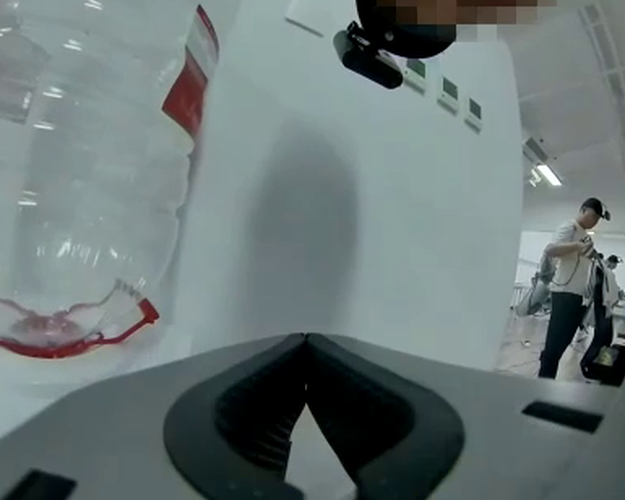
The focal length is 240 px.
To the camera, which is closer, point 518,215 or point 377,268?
point 377,268

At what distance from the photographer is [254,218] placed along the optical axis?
37.4 cm

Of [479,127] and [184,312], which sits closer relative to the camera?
[184,312]

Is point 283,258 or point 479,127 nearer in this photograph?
point 283,258

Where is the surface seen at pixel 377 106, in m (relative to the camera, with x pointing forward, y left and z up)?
(0.451, -0.139, 0.298)

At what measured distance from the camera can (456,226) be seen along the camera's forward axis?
1.905 ft

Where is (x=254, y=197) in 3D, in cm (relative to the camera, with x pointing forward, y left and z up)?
(37.1, 9.2, 8.2)

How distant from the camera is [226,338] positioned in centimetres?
37.3

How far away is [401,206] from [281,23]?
17.53 inches

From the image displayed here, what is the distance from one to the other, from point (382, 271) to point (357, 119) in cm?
31.0

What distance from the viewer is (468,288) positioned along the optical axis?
624 millimetres

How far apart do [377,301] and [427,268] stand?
0.518 feet

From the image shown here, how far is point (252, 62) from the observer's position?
0.340 meters

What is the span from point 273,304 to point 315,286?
0.262 ft

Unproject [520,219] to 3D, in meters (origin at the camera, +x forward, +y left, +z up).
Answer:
(0.756, -0.777, 0.091)

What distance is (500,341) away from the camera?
29.96 inches

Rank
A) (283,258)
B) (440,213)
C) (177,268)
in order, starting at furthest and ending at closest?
(440,213)
(283,258)
(177,268)

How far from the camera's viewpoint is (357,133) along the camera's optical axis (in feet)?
1.436

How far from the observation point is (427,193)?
52.7 cm

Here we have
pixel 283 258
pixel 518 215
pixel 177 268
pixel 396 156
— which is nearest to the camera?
pixel 177 268

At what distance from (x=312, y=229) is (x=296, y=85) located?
0.264 meters

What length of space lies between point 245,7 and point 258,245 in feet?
1.467

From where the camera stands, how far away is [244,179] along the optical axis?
1.185 feet
